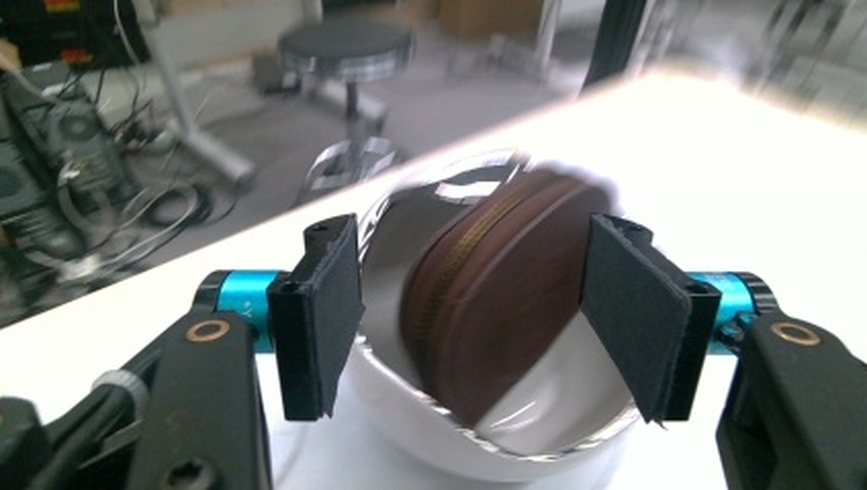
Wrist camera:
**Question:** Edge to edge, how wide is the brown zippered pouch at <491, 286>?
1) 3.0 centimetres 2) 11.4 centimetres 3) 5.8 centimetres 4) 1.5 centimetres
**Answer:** 3) 5.8 centimetres

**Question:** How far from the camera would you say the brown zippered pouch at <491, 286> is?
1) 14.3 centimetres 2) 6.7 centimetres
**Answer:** 1) 14.3 centimetres

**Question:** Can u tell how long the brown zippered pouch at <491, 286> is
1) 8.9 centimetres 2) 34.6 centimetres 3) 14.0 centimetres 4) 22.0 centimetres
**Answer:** 1) 8.9 centimetres

